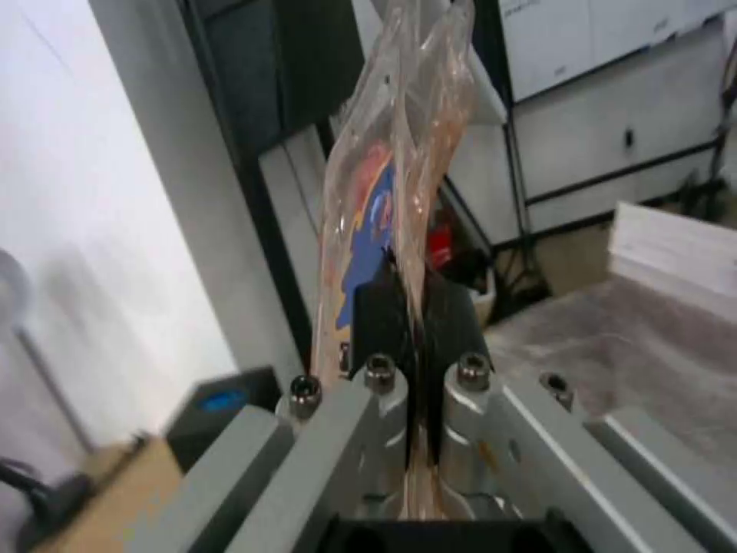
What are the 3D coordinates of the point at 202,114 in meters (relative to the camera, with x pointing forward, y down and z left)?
(0.781, -0.257, 0.354)

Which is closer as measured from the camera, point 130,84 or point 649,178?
point 130,84

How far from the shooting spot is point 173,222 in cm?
69.6

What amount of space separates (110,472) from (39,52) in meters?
0.673

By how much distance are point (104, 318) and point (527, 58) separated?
252.1 centimetres

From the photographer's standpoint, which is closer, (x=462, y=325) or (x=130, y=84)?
(x=462, y=325)

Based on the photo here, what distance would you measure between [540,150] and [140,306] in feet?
9.008

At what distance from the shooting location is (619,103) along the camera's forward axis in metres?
2.588

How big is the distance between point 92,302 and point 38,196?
18.8 cm

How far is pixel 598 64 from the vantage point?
2.345 m

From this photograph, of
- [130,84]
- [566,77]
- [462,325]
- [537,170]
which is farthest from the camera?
[537,170]

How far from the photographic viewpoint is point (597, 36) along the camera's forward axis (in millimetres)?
2304

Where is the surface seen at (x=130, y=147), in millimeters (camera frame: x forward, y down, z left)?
(659, -173, 429)

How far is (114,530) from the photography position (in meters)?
0.722

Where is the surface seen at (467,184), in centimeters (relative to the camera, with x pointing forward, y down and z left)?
(285.4, -53.2, -74.0)

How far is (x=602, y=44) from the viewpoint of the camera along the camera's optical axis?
2311 mm

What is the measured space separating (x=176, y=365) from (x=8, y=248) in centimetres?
41.3

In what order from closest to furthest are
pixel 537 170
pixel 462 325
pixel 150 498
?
pixel 462 325 → pixel 150 498 → pixel 537 170

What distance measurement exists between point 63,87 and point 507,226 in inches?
109.42

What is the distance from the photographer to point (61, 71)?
0.638m

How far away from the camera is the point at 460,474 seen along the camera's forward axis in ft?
0.317

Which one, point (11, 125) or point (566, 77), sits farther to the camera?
point (566, 77)

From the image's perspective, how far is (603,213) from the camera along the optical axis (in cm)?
275.9
